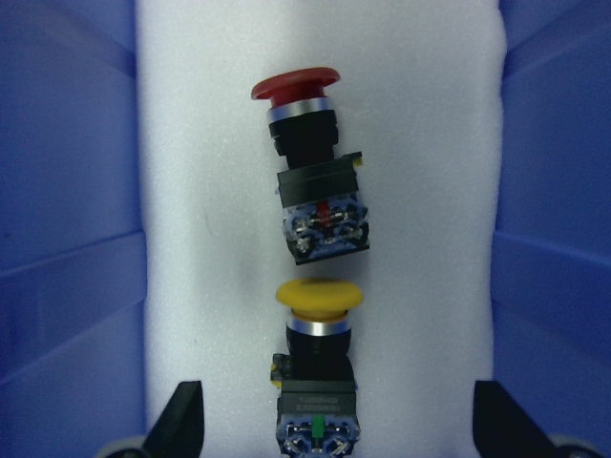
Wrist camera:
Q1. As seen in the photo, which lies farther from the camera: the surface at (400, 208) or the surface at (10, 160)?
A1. surface at (400, 208)

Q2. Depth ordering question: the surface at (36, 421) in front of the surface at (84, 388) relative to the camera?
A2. yes

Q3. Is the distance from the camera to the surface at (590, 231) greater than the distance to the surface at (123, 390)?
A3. no

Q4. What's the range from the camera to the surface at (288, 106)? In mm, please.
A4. 177

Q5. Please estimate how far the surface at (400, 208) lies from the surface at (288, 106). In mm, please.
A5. 75

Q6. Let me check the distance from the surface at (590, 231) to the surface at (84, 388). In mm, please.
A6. 187

